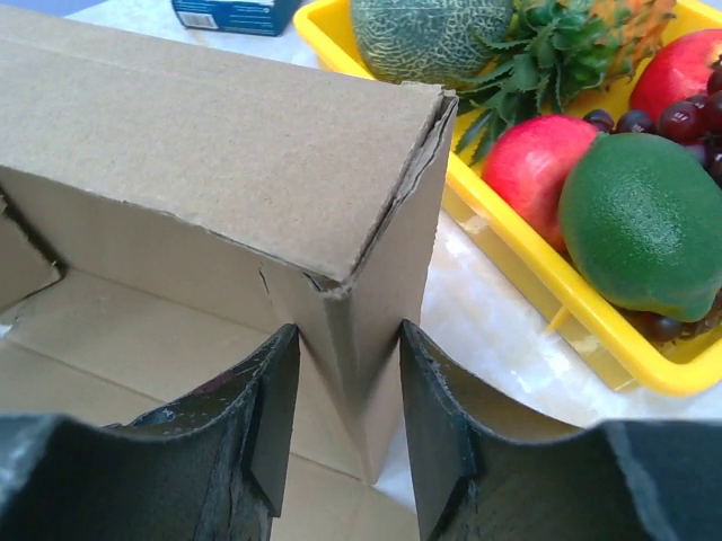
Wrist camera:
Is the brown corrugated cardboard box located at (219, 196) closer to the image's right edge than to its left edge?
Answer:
No
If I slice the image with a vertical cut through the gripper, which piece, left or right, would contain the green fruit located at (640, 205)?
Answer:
Right
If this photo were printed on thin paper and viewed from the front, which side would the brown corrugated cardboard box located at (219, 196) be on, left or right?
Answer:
Left
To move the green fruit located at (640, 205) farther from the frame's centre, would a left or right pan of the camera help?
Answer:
Left
